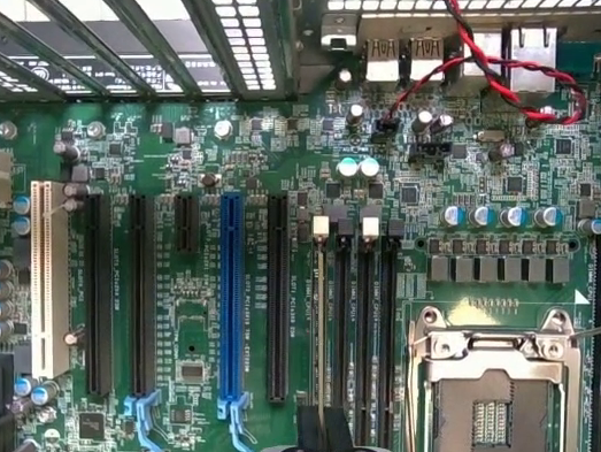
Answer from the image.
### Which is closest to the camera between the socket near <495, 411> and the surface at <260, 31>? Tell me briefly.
The surface at <260, 31>, it seems.

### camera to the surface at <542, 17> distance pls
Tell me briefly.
6.7 in, roughly.

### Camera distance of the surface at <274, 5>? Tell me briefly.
It's about 4.8 in away.

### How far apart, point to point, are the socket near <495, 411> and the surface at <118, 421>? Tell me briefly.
Estimated: 6.8 in.

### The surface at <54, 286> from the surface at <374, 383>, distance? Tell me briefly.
My estimate is 5.8 in.

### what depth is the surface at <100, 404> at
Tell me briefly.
It's about 8.0 in away.

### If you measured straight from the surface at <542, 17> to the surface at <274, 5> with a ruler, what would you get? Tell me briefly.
About 4.2 in apart.

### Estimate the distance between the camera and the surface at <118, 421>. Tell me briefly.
Roughly 7.9 in from the viewpoint.

